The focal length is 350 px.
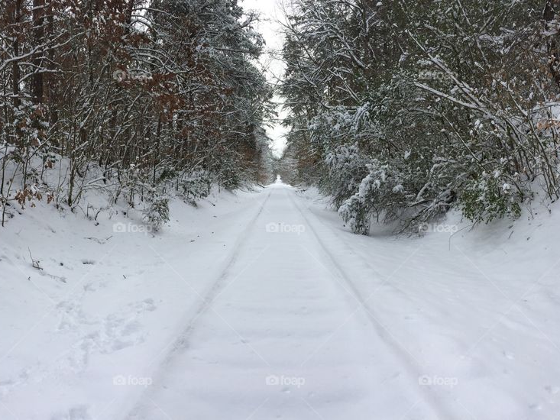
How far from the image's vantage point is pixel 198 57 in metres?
10.3

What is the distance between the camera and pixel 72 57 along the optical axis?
790 centimetres

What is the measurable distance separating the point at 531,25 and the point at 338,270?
6.31m

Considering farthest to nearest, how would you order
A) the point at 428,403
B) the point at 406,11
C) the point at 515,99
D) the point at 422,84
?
1. the point at 406,11
2. the point at 422,84
3. the point at 515,99
4. the point at 428,403

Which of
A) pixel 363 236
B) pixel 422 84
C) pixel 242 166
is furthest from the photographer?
pixel 242 166

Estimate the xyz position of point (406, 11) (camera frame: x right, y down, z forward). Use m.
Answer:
(3.11, -4.91, 8.62)

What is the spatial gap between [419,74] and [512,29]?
270 cm

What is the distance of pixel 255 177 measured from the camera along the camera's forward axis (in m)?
41.3

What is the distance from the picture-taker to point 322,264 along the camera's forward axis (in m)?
6.28

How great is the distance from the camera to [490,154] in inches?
282

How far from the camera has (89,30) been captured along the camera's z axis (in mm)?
6626

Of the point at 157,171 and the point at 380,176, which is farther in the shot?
the point at 157,171

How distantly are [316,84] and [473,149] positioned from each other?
8.74 meters

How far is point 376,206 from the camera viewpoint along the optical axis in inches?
406

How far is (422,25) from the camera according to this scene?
26.7 feet

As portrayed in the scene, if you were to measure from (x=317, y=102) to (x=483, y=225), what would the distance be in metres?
9.32

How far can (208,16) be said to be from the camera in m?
13.2

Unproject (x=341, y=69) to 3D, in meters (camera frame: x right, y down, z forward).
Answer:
(2.27, -5.24, 12.91)

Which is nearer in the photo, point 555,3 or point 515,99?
point 515,99

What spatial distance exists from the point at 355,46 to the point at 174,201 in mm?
8882

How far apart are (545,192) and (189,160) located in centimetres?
1337

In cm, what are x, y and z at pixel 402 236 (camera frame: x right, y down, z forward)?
(332, 71, 954)

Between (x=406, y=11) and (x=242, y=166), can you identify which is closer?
(x=406, y=11)
